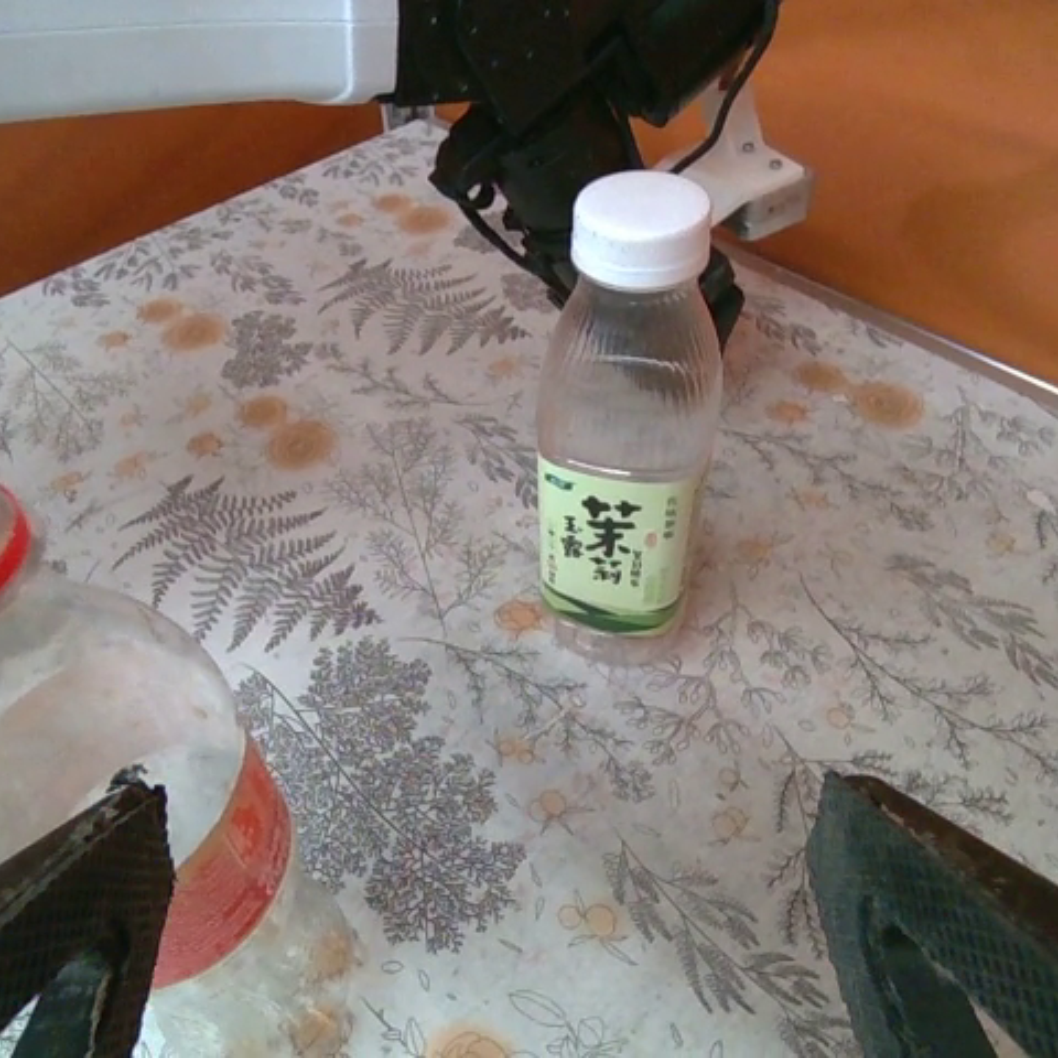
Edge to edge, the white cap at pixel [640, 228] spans 3.8 cm.
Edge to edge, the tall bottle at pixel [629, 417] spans 6.0 cm.
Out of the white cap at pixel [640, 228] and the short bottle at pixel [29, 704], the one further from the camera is the white cap.
